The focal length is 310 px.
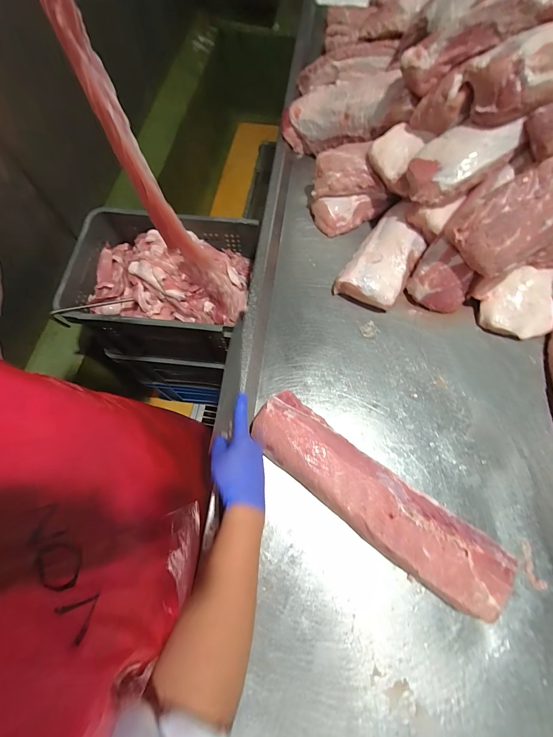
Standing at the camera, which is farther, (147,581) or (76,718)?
(147,581)

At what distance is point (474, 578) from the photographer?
0.446 metres

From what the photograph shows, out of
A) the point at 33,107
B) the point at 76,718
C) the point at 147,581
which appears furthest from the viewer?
the point at 33,107

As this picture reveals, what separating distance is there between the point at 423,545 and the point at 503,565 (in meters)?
0.121

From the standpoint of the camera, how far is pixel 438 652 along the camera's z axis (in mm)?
456

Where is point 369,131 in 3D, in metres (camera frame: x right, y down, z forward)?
(0.227, -0.581, 0.748)

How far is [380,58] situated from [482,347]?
0.828m

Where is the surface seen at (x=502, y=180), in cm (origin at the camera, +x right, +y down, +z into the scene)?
(44.1, -36.7, 59.6)

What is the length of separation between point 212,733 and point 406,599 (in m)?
0.351

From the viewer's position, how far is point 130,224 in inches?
35.02

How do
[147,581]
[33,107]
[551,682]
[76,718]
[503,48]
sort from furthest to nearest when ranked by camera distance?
[33,107], [503,48], [551,682], [147,581], [76,718]

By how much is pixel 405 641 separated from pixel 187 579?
0.349 meters

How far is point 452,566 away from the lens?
451 millimetres

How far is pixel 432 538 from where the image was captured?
46.1 centimetres

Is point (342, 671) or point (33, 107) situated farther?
point (33, 107)

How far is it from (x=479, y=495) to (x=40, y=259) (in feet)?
4.955

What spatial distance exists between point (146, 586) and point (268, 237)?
0.691 meters

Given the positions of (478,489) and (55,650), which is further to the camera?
(478,489)

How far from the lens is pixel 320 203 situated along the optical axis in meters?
0.748

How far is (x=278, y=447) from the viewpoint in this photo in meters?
0.519

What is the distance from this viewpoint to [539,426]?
58.0 cm

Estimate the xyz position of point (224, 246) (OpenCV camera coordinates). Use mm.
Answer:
(-162, -382, 958)

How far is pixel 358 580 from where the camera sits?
0.483 m
